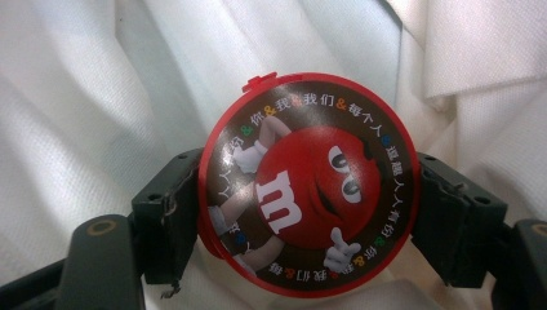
For point column 210, row 151 versus point column 31, row 35, closer to the camera is point column 210, row 151.
The distance from point column 112, row 227 to point column 306, row 48 is 0.138 m.
The depth of point column 284, row 159 is 0.067 m.
The distance from the camera to point column 112, row 227 is 0.065 m.
